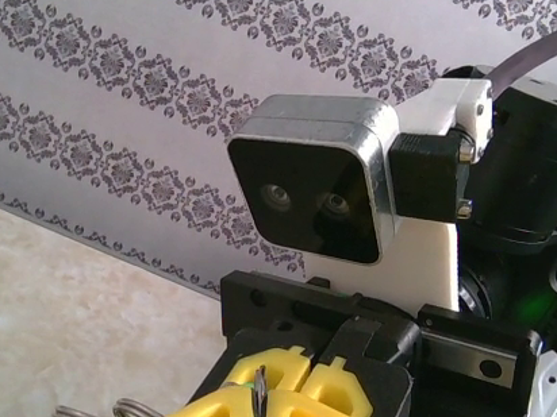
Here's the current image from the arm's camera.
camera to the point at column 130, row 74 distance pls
67.1 centimeters
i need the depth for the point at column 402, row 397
13.2 centimeters
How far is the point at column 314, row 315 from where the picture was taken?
16.8 centimeters
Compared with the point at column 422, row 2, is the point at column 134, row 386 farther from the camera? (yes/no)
No
